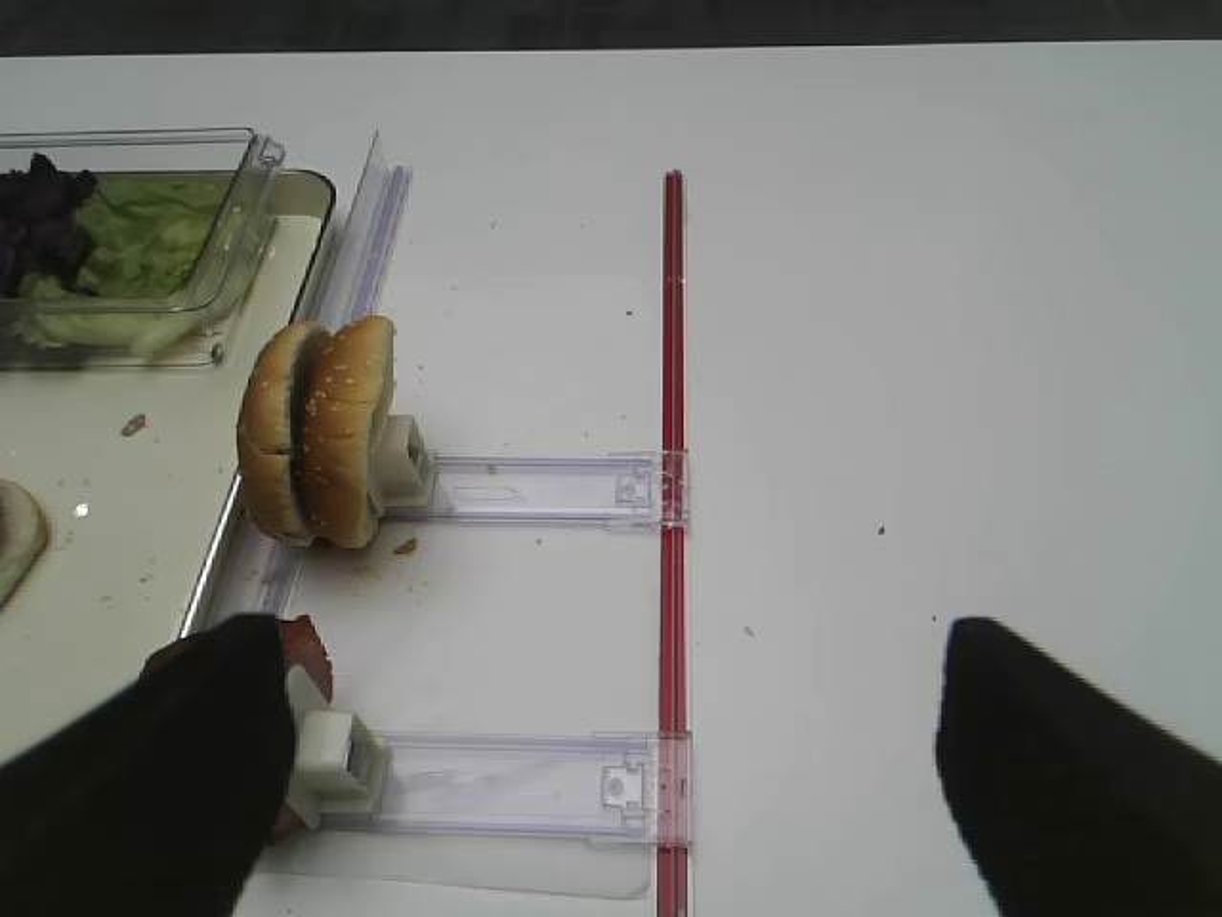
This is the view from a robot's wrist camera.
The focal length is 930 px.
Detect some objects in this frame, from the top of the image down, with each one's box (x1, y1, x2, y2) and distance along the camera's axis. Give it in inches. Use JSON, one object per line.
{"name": "clear plastic container", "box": [0, 128, 284, 369], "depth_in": 19.5}
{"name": "purple leafy vegetable", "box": [0, 153, 97, 298], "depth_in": 18.7}
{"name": "red strip", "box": [657, 170, 689, 917], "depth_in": 12.5}
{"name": "beige tray", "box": [0, 172, 334, 760], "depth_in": 16.9}
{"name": "green lettuce", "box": [19, 176, 233, 357], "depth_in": 19.5}

